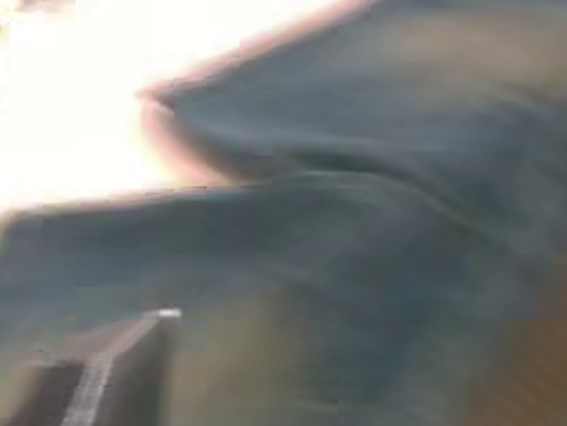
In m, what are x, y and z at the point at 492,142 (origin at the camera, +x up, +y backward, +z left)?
(0.030, -0.344, -0.087)

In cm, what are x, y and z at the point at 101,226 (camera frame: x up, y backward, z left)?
(-0.6, -36.7, 8.1)

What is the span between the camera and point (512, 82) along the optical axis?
0.39 metres

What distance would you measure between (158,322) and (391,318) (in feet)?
0.64

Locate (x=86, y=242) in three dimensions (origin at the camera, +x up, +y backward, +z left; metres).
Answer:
(-0.013, -0.360, 0.085)

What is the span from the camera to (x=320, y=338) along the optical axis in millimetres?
282

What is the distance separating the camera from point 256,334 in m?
0.29

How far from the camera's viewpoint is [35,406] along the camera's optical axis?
7.2 cm

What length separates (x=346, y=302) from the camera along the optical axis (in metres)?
0.29

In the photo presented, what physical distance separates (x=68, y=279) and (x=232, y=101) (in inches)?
5.60

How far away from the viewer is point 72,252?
0.36m

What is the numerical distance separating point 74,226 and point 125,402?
0.30 m

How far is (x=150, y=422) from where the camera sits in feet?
0.28

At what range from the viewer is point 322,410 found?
0.847 feet

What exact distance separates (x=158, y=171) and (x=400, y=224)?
5.81 inches

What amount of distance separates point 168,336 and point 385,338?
7.29 inches

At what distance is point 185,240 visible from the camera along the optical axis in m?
0.35

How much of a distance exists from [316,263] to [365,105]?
0.12 meters
